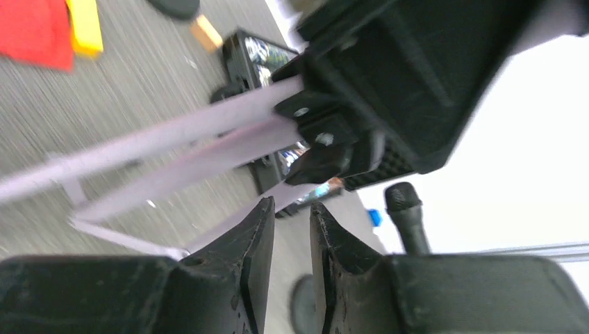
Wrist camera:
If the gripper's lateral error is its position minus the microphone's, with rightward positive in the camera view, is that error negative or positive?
Negative
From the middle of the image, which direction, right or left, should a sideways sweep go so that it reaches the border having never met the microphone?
Left
